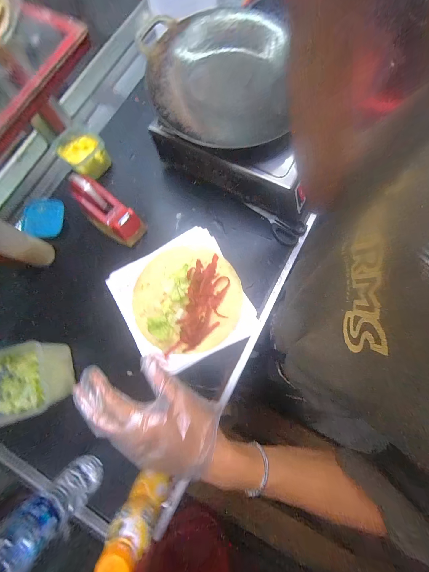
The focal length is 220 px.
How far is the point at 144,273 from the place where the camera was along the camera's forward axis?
0.501 m

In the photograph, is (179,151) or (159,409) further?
(179,151)

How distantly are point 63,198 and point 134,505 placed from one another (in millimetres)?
675

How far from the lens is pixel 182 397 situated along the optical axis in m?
0.272

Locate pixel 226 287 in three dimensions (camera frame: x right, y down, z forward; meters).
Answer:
(0.028, 0.004, 0.498)

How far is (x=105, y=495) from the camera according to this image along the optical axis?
0.428 metres

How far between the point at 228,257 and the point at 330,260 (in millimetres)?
235

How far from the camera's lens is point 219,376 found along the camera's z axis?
47.2 centimetres

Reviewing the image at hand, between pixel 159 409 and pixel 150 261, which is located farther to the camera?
pixel 150 261

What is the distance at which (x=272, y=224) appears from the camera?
52.1 centimetres

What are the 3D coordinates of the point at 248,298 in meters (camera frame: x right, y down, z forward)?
(0.078, 0.030, 0.498)

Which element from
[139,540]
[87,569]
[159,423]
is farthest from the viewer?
[87,569]

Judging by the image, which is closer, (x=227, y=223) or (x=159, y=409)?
(x=159, y=409)

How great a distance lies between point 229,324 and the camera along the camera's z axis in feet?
1.581

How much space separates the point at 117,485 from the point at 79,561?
0.340 feet

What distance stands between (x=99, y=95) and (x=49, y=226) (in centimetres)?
39.8

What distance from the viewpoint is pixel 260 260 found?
0.510 m

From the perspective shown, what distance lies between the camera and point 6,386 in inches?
18.31

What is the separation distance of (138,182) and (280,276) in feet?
1.492

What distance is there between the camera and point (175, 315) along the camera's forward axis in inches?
18.95

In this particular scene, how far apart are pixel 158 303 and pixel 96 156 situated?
392mm

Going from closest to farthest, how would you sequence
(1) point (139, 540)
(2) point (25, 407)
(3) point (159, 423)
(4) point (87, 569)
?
(3) point (159, 423), (1) point (139, 540), (4) point (87, 569), (2) point (25, 407)

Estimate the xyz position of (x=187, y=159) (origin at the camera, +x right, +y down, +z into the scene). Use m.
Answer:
(-0.061, -0.286, 0.489)
